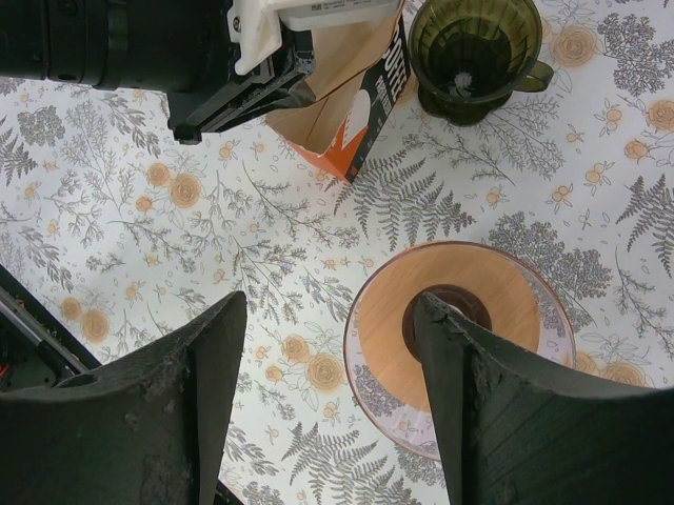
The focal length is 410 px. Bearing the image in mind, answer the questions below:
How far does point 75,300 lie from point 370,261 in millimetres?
370

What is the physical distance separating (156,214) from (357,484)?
37.9 cm

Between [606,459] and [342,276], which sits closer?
[606,459]

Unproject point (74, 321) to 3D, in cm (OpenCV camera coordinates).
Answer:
(-32.4, 8.4, 50.7)

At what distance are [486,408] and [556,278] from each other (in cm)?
36.8

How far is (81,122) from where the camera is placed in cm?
50.8

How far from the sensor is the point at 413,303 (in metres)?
0.285

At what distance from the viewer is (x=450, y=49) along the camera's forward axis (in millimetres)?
393

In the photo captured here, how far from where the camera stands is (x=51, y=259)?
1.690ft

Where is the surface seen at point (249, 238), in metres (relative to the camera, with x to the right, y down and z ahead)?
(-0.097, -0.018, 0.463)

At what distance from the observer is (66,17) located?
0.143m

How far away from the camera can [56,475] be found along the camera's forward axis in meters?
0.054

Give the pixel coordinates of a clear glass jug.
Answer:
(548, 309)

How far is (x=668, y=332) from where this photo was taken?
0.381 meters

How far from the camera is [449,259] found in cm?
28.0

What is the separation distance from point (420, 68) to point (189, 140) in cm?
22.1

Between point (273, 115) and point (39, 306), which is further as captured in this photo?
point (39, 306)
